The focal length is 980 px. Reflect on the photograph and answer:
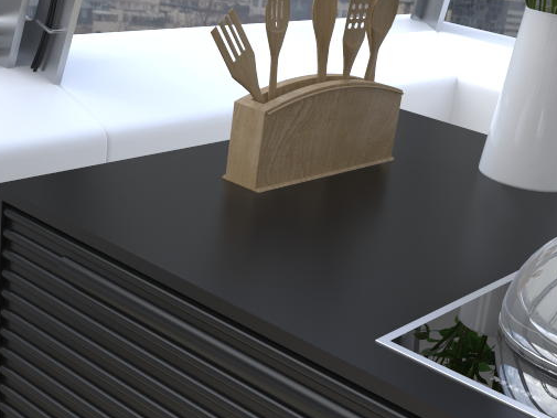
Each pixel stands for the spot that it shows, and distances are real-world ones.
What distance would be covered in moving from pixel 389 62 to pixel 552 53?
2014 mm

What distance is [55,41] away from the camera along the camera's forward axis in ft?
8.17

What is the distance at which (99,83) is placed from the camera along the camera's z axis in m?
2.63

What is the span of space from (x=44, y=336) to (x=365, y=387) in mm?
542

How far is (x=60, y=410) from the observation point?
1.34m

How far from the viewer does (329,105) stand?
1.53 meters

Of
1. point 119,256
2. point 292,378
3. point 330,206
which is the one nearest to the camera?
point 292,378

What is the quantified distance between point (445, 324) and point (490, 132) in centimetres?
66

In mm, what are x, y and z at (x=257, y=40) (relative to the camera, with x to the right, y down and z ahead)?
(-72, -576, 3341)

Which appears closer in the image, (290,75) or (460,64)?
(290,75)

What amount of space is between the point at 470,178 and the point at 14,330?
0.79 m

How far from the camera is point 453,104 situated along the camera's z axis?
3.74 meters

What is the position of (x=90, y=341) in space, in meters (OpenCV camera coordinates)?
(-0.25, 0.17, 1.27)

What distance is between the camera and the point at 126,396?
125 cm

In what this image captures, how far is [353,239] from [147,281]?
298 millimetres

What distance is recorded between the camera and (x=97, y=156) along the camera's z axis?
2.43 metres

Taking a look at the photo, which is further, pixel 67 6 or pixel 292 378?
pixel 67 6

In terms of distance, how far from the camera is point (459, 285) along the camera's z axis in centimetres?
122

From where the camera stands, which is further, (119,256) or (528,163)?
(528,163)

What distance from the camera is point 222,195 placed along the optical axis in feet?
4.64

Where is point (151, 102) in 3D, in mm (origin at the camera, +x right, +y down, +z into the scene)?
(-344, -290, 2648)

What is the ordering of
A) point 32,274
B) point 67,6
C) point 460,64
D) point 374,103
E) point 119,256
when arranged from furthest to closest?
point 460,64 > point 67,6 > point 374,103 > point 32,274 > point 119,256

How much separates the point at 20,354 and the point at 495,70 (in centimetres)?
272
